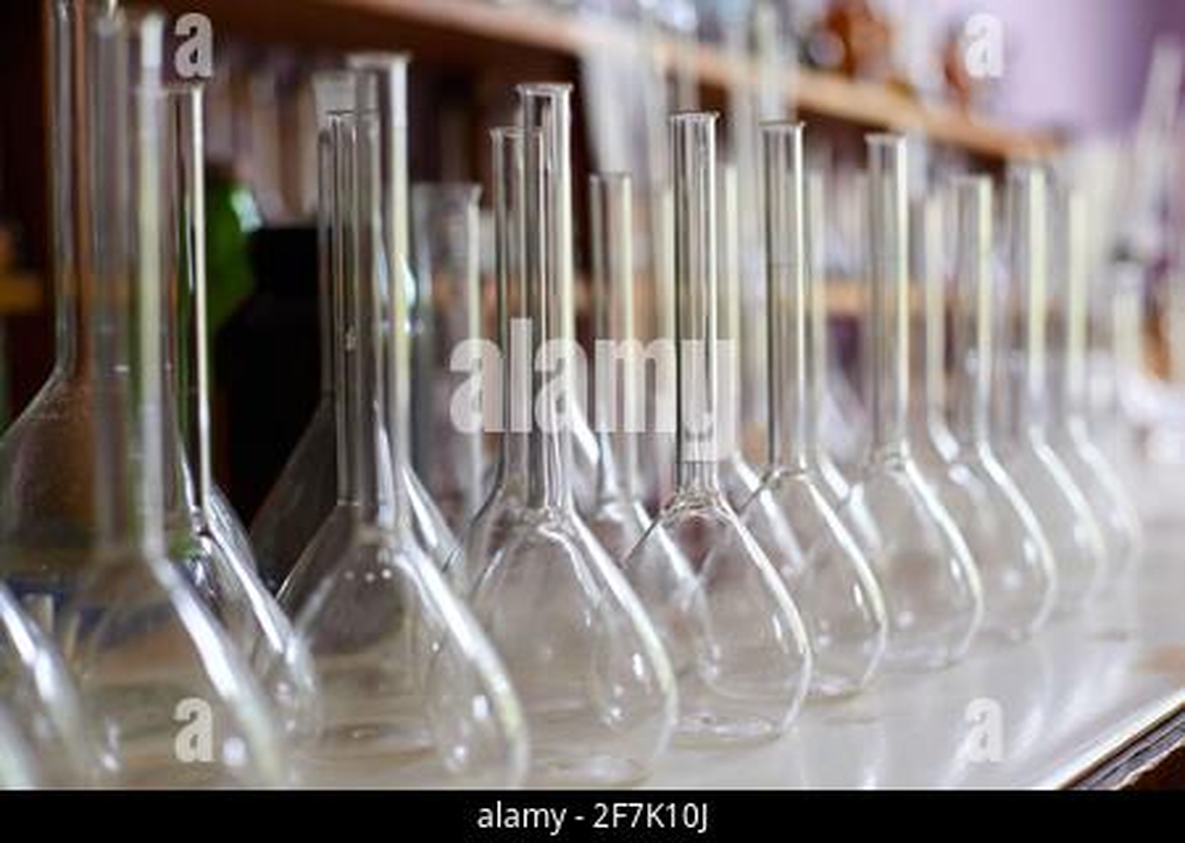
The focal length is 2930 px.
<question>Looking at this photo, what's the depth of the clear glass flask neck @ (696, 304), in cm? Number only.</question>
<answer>96.4</answer>
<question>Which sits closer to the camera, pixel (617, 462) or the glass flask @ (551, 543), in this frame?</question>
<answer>glass flask @ (551, 543)</answer>
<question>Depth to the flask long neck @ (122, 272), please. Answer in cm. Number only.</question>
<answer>81.1</answer>
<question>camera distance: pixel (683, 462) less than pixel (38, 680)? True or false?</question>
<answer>False</answer>
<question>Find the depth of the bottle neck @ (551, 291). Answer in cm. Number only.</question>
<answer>91.9</answer>
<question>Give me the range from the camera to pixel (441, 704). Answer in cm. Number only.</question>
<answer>86.7</answer>
